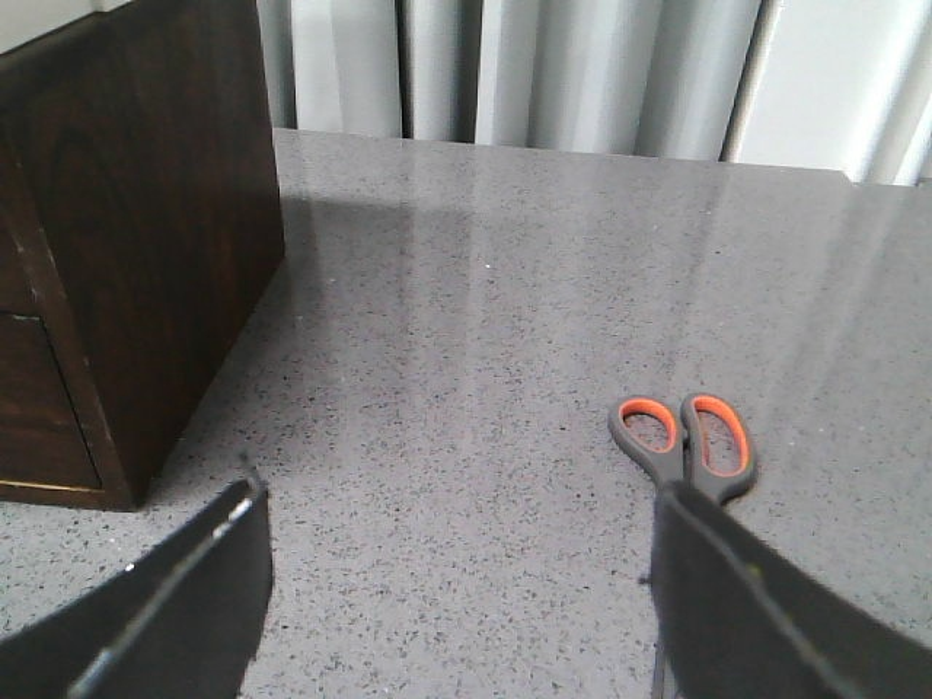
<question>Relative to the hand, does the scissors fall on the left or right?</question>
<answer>right</answer>
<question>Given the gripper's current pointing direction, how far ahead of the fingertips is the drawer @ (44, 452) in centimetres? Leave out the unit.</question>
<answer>18.9</answer>
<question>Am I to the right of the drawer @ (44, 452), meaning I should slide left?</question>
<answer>yes</answer>
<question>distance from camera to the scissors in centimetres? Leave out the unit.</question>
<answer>37.9</answer>
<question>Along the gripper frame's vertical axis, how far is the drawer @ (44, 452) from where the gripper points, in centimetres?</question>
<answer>down by 9.3</answer>
